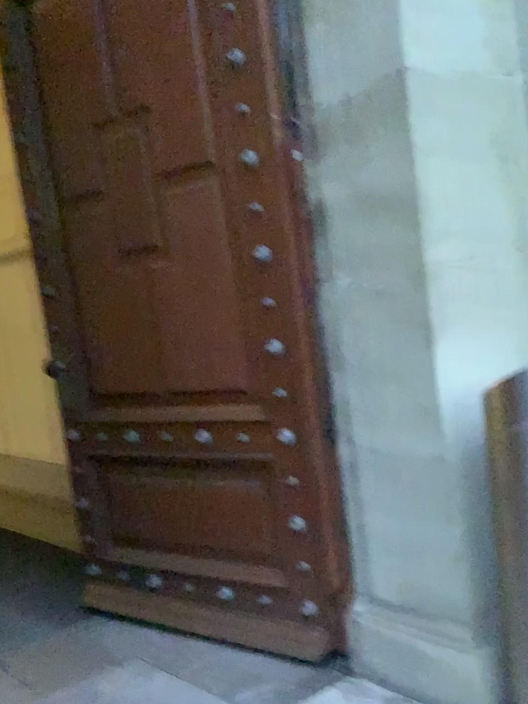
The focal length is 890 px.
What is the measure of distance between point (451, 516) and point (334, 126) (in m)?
1.17

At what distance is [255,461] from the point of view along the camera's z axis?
3.12 metres

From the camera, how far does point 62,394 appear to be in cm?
385

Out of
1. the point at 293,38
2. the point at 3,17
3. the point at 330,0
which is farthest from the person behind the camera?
the point at 3,17

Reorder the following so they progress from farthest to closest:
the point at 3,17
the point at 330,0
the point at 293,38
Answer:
1. the point at 3,17
2. the point at 293,38
3. the point at 330,0

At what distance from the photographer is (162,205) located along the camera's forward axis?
324 cm

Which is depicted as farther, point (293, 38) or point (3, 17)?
point (3, 17)

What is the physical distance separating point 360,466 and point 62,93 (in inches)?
75.0

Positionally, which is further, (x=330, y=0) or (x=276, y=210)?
(x=276, y=210)

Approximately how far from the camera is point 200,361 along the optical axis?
3229mm

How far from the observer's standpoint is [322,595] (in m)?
2.96

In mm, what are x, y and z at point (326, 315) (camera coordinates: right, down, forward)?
(196, -115, 2803)

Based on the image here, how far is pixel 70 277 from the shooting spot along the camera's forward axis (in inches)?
145

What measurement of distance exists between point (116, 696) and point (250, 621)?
1.79 ft

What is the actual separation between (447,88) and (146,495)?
1959mm

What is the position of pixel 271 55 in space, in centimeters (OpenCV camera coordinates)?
(2, -92, 280)

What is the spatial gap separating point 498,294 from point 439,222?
0.30m

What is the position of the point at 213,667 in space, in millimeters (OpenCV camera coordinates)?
(-177, 1095, 3067)

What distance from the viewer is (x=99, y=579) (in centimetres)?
376

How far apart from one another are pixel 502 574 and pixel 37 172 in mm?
2469

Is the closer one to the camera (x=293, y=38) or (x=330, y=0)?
(x=330, y=0)

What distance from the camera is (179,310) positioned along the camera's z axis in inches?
128

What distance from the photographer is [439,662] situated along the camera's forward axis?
2.49m
